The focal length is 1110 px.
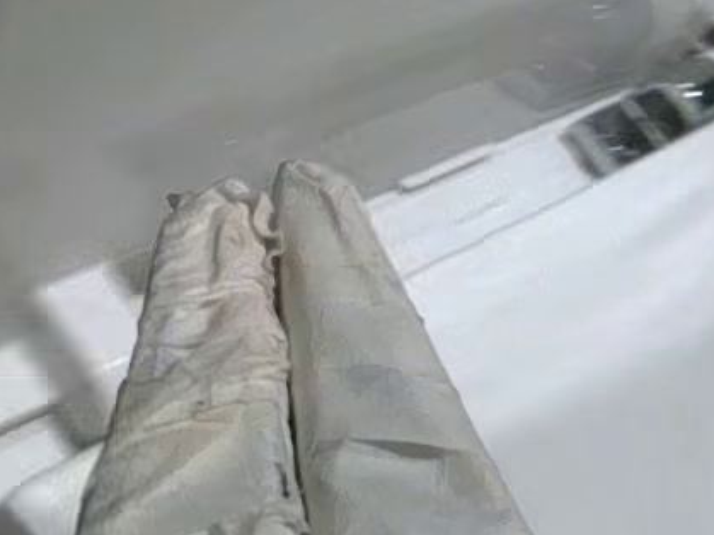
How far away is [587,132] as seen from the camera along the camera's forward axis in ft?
1.184

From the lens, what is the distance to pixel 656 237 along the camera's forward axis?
30.4 centimetres

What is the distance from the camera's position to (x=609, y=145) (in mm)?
360

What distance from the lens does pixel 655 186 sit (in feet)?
1.073

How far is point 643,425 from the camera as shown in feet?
0.921

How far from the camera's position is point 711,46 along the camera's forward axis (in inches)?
16.31

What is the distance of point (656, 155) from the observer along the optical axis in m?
0.352

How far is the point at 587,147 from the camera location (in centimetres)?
35.4
